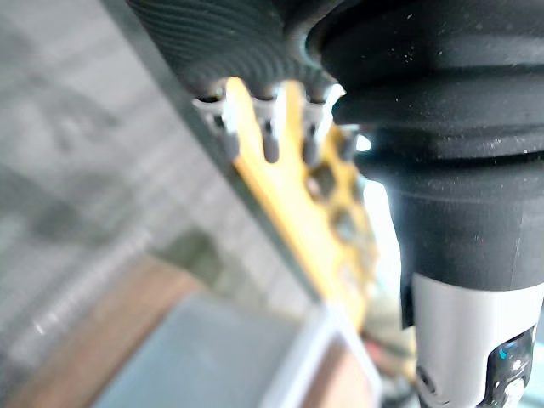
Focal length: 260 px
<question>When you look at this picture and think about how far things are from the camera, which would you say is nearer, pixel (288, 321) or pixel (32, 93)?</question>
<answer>Pretty sure it's pixel (288, 321).</answer>
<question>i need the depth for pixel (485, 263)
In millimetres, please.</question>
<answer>The depth is 62 millimeters.</answer>
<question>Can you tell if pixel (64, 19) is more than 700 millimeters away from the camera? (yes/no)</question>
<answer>No</answer>
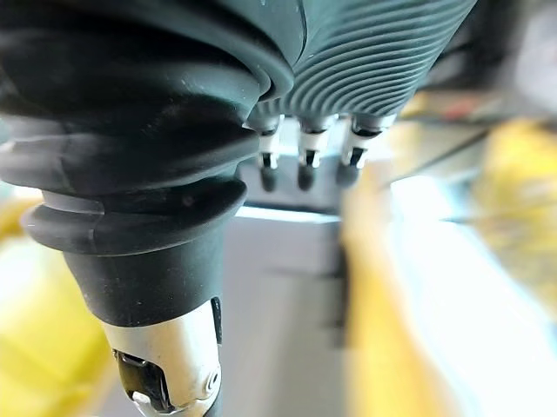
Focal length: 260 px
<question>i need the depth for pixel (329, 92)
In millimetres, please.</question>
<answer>The depth is 89 millimeters.</answer>
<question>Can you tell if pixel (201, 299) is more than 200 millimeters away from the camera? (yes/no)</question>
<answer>No</answer>
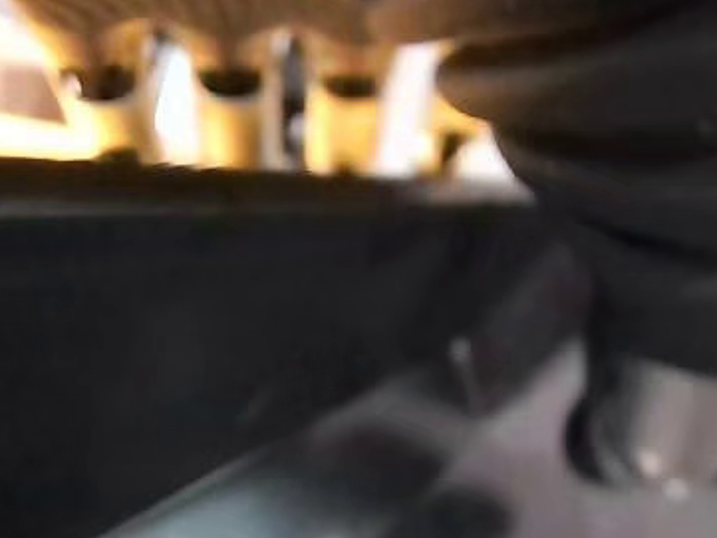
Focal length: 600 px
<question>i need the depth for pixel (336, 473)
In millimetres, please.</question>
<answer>The depth is 80 millimeters.</answer>
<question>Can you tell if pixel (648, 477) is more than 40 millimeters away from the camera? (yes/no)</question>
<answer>Yes</answer>
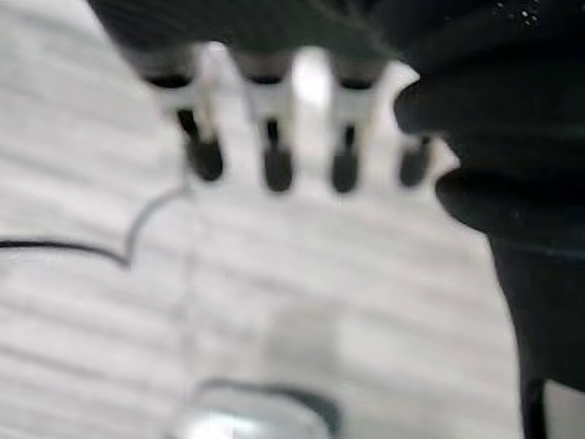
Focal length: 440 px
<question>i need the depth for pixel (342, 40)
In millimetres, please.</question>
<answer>The depth is 99 millimeters.</answer>
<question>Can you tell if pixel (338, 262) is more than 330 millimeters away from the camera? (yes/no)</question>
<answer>Yes</answer>
